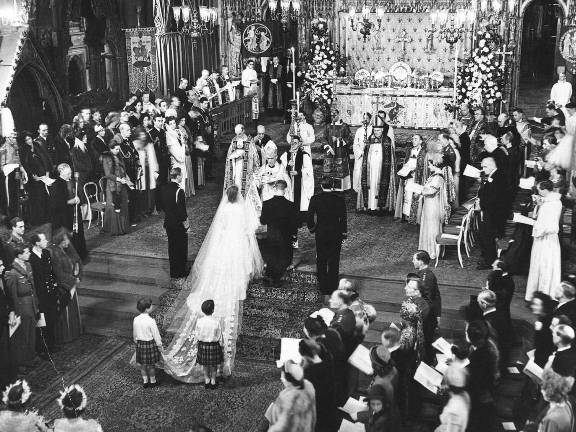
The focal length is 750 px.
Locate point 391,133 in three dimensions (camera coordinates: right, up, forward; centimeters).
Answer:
(183, 147, 1322)

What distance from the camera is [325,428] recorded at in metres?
6.91

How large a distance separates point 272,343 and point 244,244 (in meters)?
1.36

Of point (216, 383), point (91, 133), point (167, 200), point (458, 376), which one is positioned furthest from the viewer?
point (91, 133)

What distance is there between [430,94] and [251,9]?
6.26 metres

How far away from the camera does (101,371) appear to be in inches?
358

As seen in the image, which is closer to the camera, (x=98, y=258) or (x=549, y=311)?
(x=549, y=311)

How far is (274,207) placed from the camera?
9991mm

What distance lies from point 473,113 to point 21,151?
8.03m

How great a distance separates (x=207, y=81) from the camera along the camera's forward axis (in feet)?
63.4

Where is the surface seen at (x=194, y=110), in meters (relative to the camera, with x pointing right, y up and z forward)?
(-1.91, 2.14, 15.18)

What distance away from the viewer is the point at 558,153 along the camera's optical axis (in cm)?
1048

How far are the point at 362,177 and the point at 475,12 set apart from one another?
27.2ft

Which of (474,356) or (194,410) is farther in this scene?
(194,410)

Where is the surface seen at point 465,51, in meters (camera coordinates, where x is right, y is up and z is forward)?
(4.77, 4.43, 20.18)

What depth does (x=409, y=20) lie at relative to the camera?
20932mm

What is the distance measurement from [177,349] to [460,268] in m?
4.35

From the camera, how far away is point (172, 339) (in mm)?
9458

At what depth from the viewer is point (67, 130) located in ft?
42.6

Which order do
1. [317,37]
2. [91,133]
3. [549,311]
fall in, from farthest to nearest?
[317,37] > [91,133] > [549,311]

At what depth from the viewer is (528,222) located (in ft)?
30.1

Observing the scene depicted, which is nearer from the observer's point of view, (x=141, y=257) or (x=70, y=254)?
(x=70, y=254)

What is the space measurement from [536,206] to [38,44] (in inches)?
411
